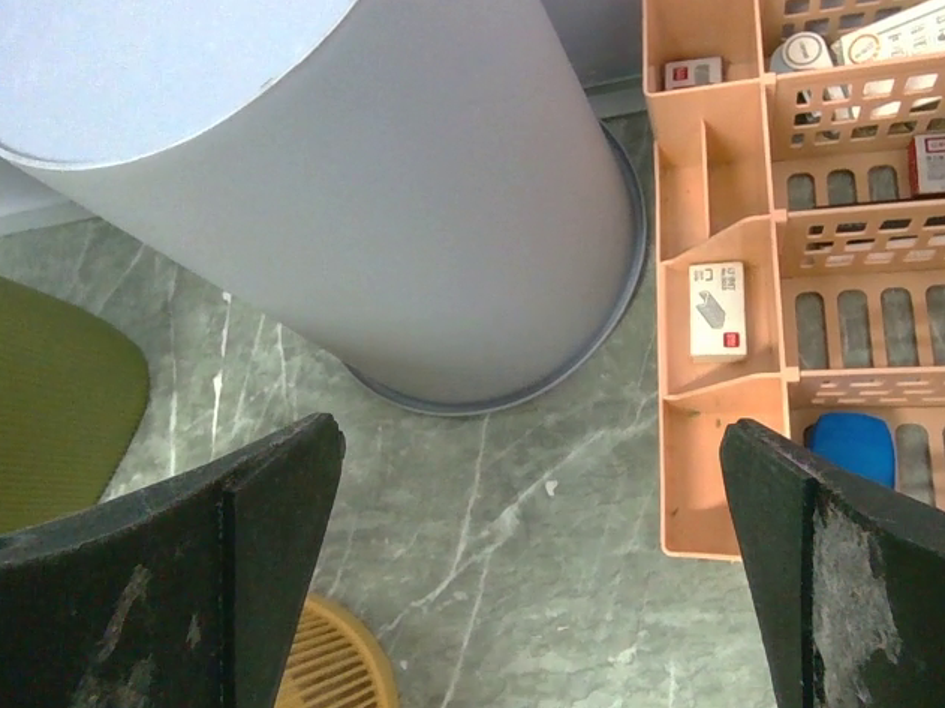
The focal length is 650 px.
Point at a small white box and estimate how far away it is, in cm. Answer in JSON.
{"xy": [718, 279], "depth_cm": 36.5}
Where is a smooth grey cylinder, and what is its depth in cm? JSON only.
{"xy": [343, 144], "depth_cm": 20.4}
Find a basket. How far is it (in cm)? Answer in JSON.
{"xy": [339, 671], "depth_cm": 38.4}
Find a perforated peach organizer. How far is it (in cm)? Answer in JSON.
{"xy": [890, 334], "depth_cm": 37.3}
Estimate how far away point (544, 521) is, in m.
0.398
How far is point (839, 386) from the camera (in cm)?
31.5
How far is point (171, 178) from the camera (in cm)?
19.3
